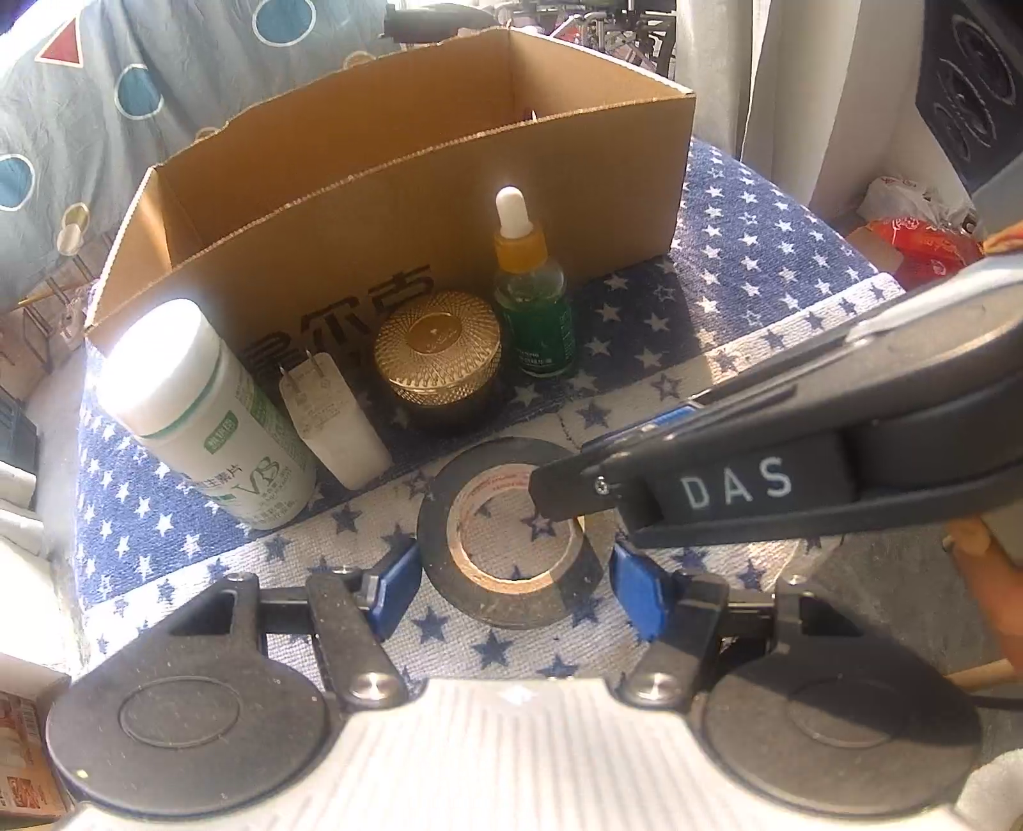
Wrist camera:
gripper aperture needed for the gold lid? Answer in cm.
Answer:
6 centimetres
Depth comparison between the star-patterned cloth at pixel column 754, row 275 and the gold lid: which is farther?
Answer:
the star-patterned cloth
Please tell me the depth of the cardboard box at pixel column 343, row 200 as seen from the camera. Answer in cm.
Answer:
17 centimetres
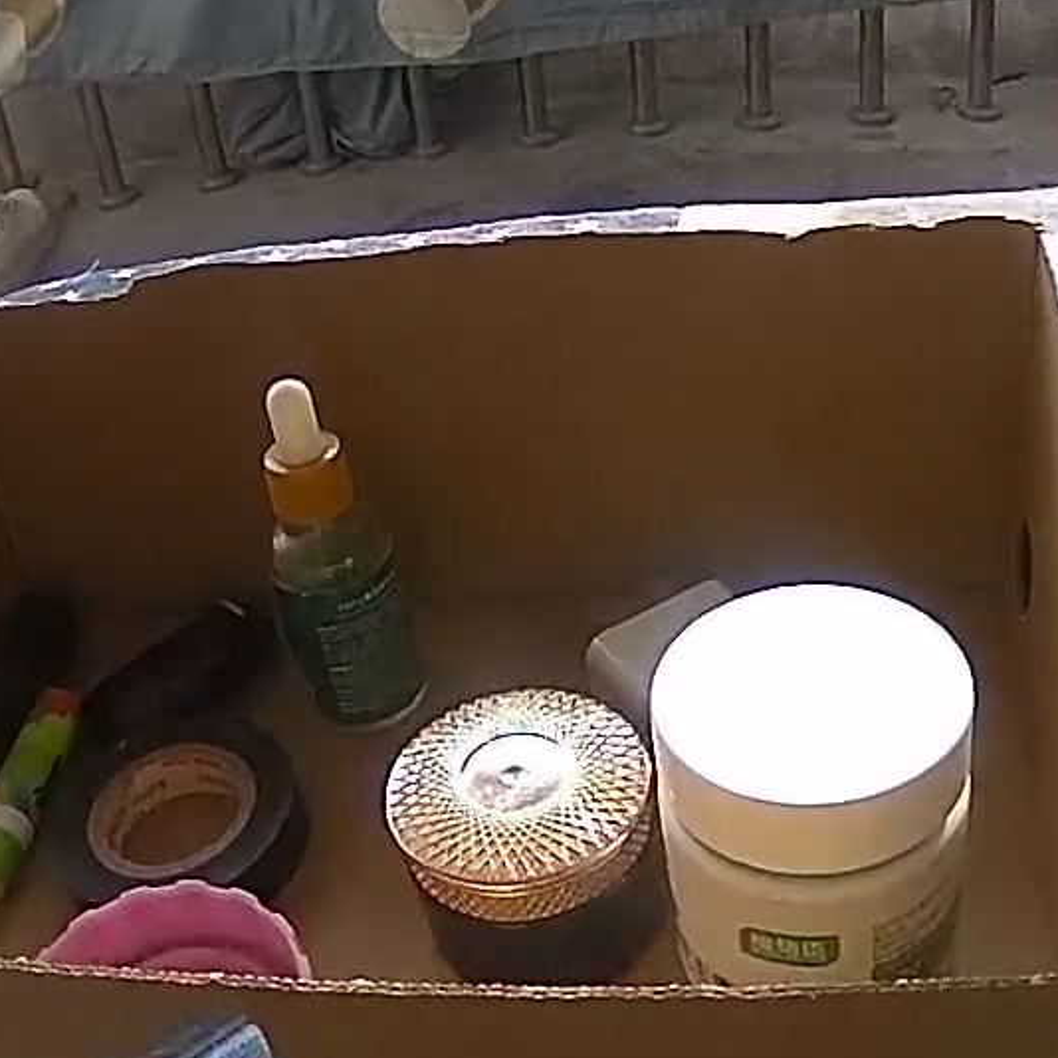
gripper aperture needed for the dropper bottle? Answer in cm.
Answer:
3 centimetres
Please tell me the depth of the box at pixel column 591, row 423 as seen from the camera. Answer in cm.
Answer:
42 centimetres
